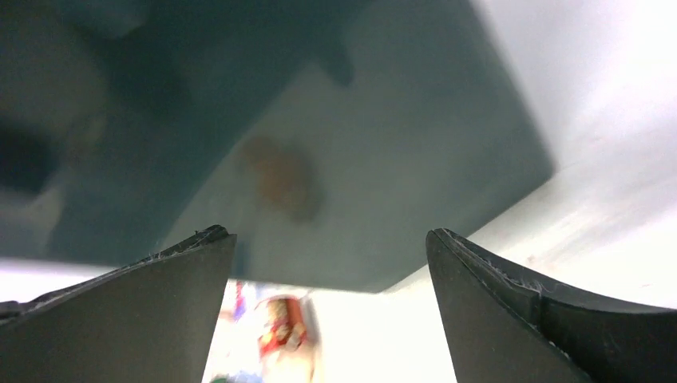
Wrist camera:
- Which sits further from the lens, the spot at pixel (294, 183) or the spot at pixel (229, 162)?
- The spot at pixel (294, 183)
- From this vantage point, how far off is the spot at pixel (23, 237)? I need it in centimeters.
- 15.1 cm
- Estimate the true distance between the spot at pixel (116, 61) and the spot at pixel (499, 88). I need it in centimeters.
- 16.8 cm
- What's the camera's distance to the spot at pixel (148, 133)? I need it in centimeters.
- 13.2 cm
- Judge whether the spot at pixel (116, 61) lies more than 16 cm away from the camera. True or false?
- False
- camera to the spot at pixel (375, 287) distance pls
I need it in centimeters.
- 33.5 cm
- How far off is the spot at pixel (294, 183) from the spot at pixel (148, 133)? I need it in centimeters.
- 7.2 cm
